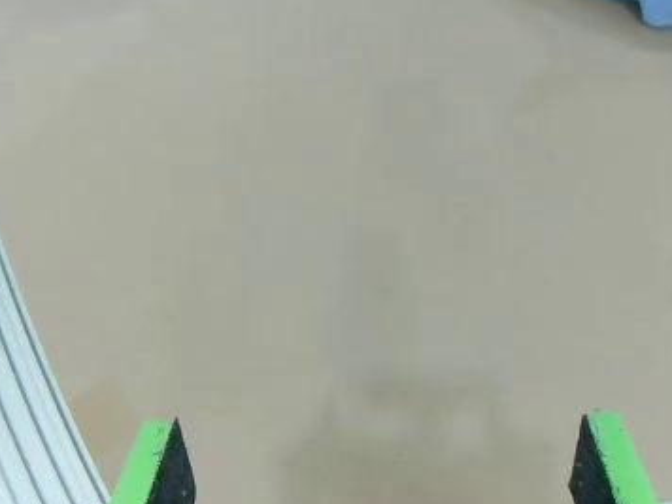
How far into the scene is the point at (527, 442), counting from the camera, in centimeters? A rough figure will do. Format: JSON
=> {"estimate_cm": 41}
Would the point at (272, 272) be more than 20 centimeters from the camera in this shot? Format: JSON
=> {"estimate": true}
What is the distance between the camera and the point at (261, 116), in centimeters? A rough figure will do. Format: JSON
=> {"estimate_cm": 48}
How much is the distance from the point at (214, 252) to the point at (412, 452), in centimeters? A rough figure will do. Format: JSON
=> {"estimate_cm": 19}
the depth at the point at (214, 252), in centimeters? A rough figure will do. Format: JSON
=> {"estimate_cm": 46}
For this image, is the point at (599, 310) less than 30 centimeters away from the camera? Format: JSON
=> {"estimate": false}
